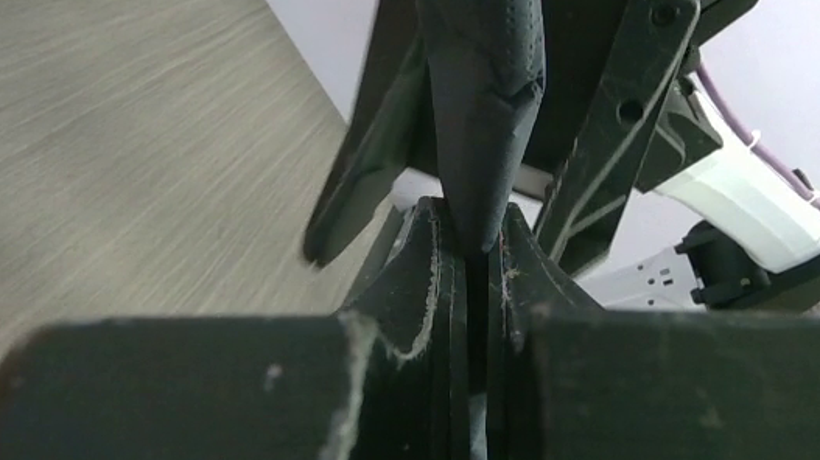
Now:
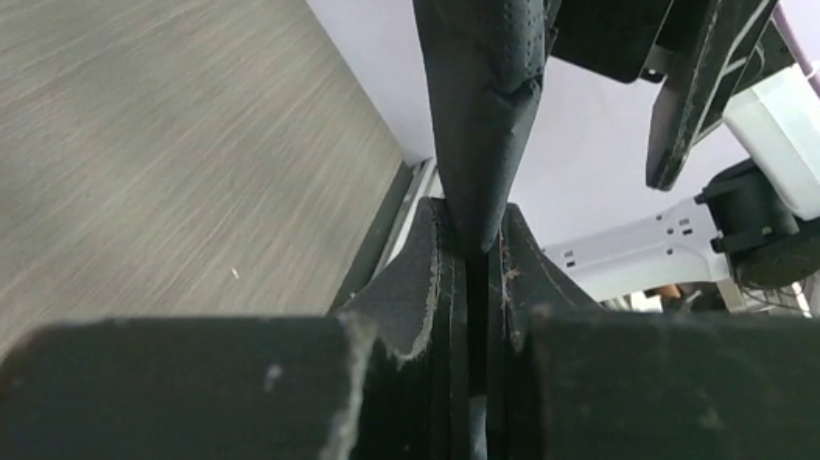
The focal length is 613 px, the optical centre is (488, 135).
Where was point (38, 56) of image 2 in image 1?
[32, 113]
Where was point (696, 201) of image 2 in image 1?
[676, 250]
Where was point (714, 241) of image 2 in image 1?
[694, 292]
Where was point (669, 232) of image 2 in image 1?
[650, 282]
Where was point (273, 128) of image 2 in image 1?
[262, 177]
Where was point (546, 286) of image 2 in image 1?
on the gripper
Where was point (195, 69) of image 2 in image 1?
[186, 121]
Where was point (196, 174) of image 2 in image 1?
[184, 225]
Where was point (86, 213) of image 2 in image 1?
[73, 266]
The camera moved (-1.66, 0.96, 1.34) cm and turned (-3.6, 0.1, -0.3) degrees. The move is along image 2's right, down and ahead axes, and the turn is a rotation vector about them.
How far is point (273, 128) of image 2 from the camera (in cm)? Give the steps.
Match in image 1: (262, 177)
Lens distortion: small
Corrected for the turn = (262, 177) rotated by (3.6, -0.1, 0.3) degrees = (261, 137)
Disparity in x = 261 - 273 = -12 px
Pixels from centre = 261 - 488 = -227 px
Depth = (focal length · move right - pixels from centre · move ahead) / disparity = (613 · (-1.66) - (-227) · 1.34) / (-12) = (-1017.58 - (-304.18)) / (-12) = -713.4 / (-12) = 59.4 cm
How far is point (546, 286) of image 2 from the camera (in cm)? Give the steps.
Match in image 1: it moves with the camera, so can't triangulate
Depth ≈ 9.0 cm
